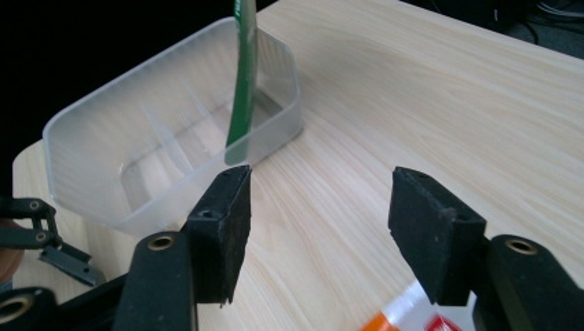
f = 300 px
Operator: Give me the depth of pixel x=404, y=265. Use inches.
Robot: 9.1 inches
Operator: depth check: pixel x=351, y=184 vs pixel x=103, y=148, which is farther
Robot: pixel x=103, y=148
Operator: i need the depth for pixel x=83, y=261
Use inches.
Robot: 7.9 inches
